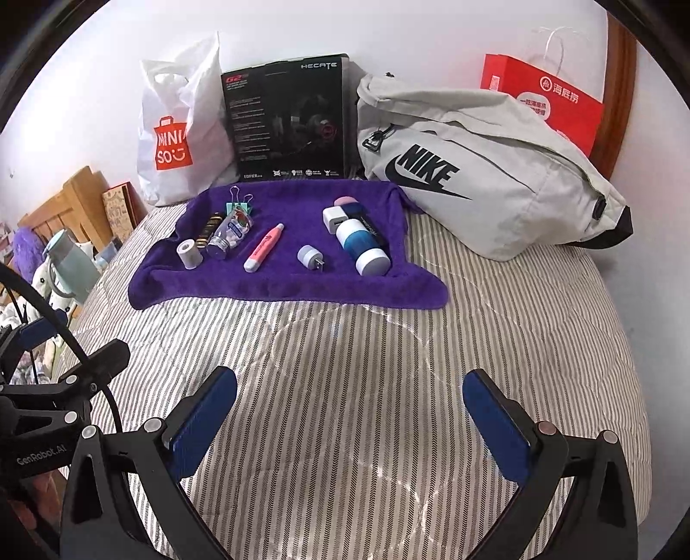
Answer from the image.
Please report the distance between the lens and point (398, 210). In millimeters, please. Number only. 337
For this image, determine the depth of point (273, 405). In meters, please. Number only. 0.216
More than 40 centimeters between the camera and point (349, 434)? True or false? false
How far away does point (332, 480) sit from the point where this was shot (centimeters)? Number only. 17.3
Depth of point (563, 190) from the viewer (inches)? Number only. 8.1
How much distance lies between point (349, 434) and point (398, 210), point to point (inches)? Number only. 10.8
